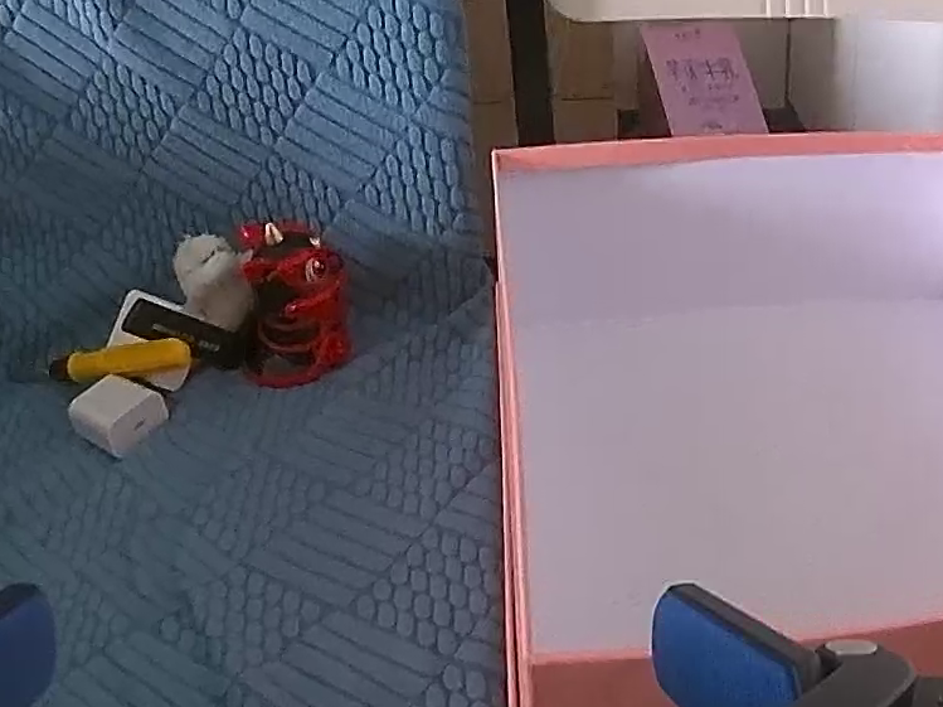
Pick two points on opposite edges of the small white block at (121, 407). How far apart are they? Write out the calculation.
Actual size ≈ 4.9 cm
Endpoints: (86, 438), (148, 386)
Apparent size = √((148 - 86)² + (438 - 386)²) = 81 px
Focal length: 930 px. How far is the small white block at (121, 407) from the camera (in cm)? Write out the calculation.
Distance from the camera = focal length × actual size / apparent size = 930 × 4.9 / 81 = 56.3 cm
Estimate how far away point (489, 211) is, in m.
0.575
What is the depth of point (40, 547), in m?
0.492
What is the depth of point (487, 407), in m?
0.526
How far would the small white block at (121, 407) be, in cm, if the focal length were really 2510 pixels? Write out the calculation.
Distance from the camera = focal length × actual size / apparent size = 2510 × 4.9 / 81 = 151.8 cm
